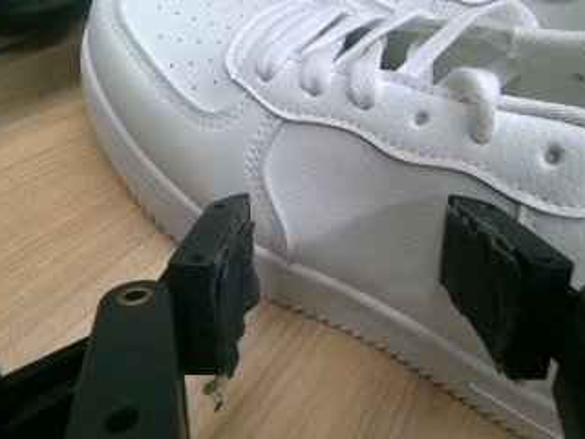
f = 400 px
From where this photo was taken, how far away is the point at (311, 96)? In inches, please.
approx. 4.3 in
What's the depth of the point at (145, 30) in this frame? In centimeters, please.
approx. 14.0 cm
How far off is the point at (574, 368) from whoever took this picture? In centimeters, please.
approx. 6.6 cm
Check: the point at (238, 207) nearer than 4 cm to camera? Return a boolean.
false
